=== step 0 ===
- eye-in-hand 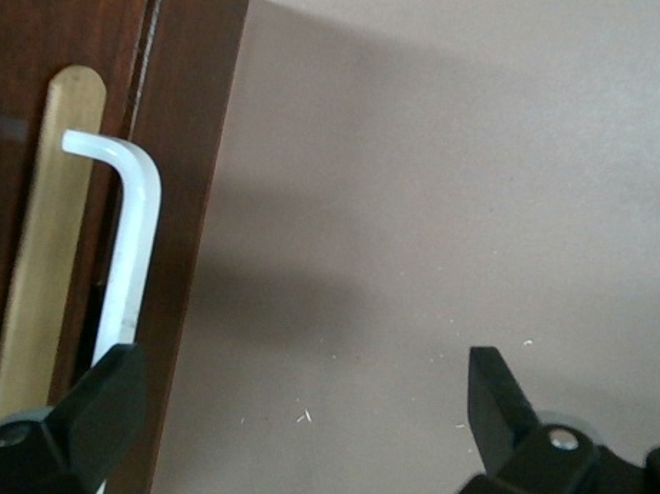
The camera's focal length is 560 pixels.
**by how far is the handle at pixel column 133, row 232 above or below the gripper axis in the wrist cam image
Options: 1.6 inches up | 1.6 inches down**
1.6 inches up

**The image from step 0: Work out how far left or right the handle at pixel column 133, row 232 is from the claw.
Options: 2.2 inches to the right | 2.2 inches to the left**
2.2 inches to the left

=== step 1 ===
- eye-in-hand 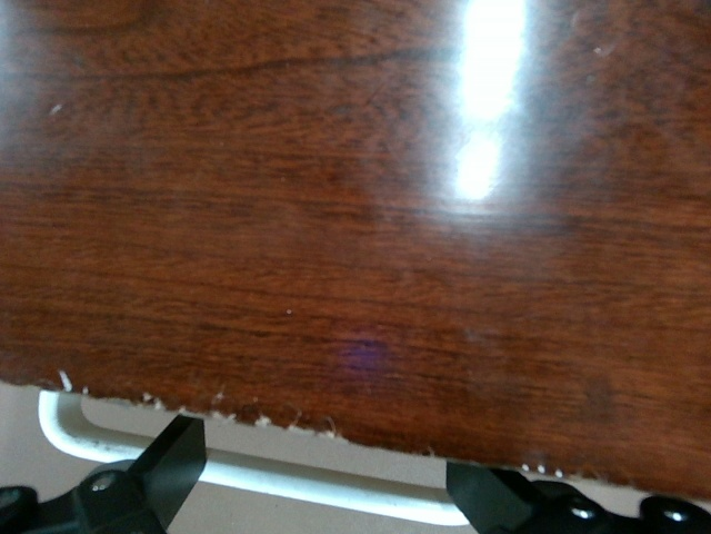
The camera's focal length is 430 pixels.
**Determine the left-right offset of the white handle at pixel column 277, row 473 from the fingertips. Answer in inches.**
0.7 inches to the left.

